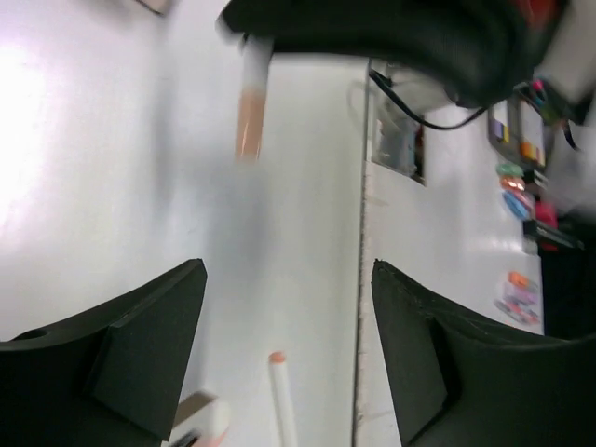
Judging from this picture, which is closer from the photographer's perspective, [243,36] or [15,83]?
[243,36]

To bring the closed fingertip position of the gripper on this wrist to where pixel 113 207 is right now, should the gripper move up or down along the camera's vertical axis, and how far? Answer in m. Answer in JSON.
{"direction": "up", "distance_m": 0.030}

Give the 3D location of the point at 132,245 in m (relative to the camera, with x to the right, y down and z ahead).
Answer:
(-0.117, 0.015, 0.252)

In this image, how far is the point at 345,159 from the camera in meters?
0.409

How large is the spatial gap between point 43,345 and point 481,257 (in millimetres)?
649

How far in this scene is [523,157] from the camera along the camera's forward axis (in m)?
0.763

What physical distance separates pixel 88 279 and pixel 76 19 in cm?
17.4

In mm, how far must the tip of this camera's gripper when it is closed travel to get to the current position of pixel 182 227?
153

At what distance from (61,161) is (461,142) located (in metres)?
0.565

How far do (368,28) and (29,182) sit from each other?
21.0cm

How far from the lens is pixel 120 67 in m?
0.257

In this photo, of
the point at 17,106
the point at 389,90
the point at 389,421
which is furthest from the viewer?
the point at 389,90

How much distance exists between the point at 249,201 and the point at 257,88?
6.22 inches

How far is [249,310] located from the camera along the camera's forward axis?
309 millimetres

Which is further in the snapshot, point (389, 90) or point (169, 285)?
point (389, 90)

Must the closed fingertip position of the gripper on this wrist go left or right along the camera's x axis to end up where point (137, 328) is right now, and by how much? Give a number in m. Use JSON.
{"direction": "left", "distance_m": 0.035}

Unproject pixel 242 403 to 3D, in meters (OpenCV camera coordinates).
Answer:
(-0.048, 0.147, 0.297)

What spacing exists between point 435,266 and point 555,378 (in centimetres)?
48.9

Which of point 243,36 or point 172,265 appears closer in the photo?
point 243,36

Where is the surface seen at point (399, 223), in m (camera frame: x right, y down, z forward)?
(0.123, -0.001, 0.460)

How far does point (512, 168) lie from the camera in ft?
2.379

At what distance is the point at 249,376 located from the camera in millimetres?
303

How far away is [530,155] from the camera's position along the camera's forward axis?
0.789 metres

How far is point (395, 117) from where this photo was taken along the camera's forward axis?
47.2 centimetres

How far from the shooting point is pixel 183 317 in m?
0.127

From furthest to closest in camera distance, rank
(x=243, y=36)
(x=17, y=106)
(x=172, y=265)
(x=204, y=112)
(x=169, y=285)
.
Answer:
(x=204, y=112) > (x=172, y=265) > (x=17, y=106) > (x=243, y=36) > (x=169, y=285)

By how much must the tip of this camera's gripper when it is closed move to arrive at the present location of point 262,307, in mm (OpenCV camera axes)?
(-28, 54, 168)
